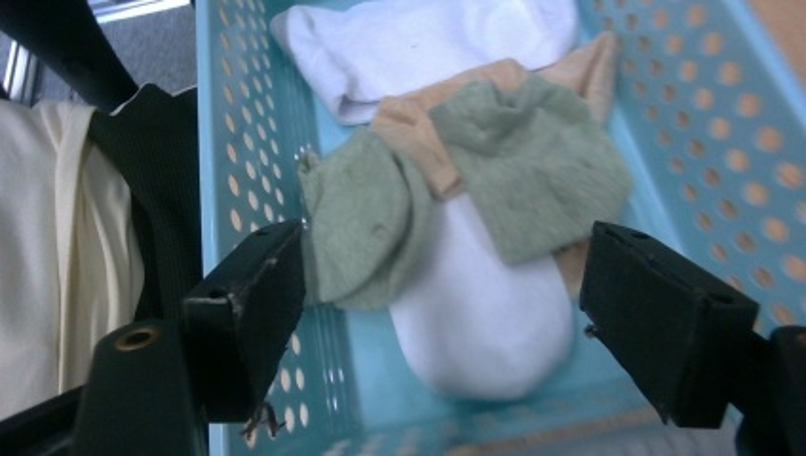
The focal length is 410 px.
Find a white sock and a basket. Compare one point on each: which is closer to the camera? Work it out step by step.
White sock: at (371, 52), depth ~ 24.6 cm
Basket: at (710, 118), depth ~ 17.1 cm
Comparison: 17.1 < 24.6
Closer: basket
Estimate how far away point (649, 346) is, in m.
0.077
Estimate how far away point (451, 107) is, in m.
0.174
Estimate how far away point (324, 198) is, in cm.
20.0
